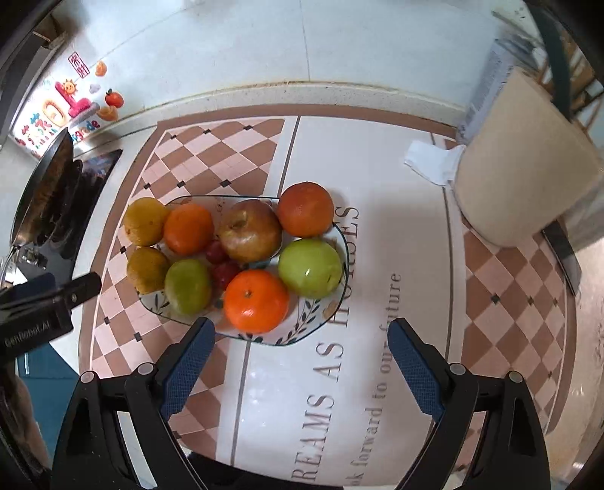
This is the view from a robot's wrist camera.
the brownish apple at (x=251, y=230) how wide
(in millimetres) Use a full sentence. Measured across, the brownish apple at (x=251, y=230) comes to 59 mm.
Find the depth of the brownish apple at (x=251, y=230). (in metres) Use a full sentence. The range from the camera to the brownish apple at (x=251, y=230) is 0.21 m.
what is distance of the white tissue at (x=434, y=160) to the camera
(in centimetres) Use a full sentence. The distance between the lens and the white tissue at (x=434, y=160) is 27 cm.
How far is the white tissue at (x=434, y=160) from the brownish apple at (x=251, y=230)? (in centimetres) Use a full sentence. Measured in 3D, the distance from the white tissue at (x=434, y=160) to the brownish apple at (x=251, y=230) is 27 cm.
